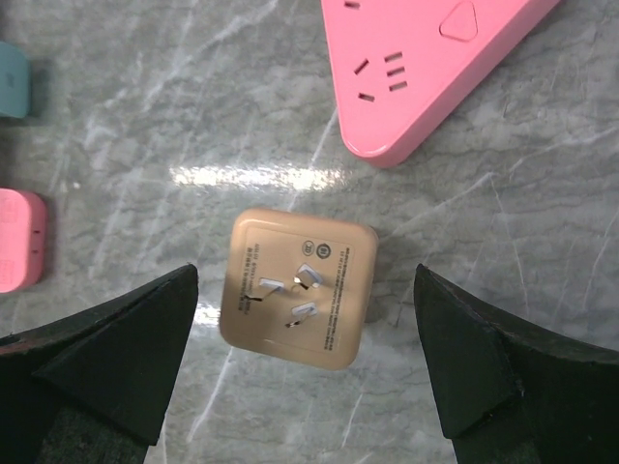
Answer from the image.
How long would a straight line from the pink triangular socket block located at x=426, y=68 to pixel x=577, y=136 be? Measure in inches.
3.2 inches
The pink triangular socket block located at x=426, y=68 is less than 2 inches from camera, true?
no
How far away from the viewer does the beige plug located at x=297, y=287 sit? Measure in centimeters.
14.4 centimeters
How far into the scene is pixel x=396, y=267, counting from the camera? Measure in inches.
7.6 inches
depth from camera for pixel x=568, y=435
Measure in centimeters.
6.0 centimeters
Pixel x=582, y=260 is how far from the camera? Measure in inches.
6.8 inches
